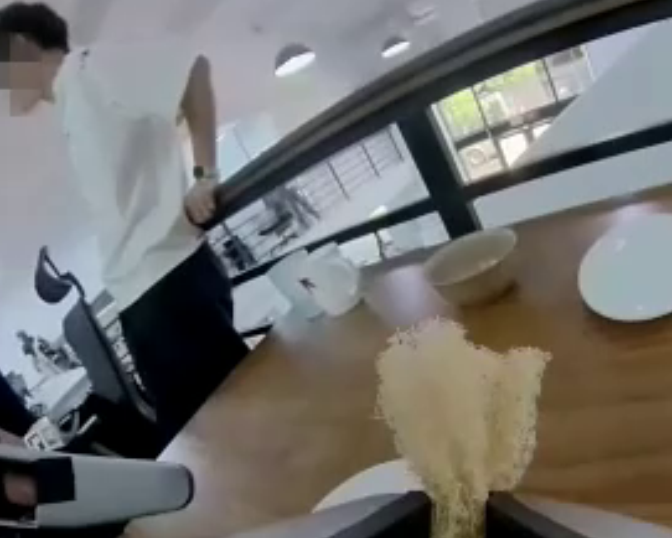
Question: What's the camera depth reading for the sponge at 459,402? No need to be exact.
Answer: roughly 0.09 metres

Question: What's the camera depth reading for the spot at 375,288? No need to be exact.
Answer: roughly 0.60 metres

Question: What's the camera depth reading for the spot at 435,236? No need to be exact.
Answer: roughly 0.70 metres

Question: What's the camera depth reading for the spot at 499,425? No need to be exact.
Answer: roughly 0.09 metres

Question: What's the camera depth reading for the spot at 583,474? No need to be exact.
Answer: roughly 0.16 metres

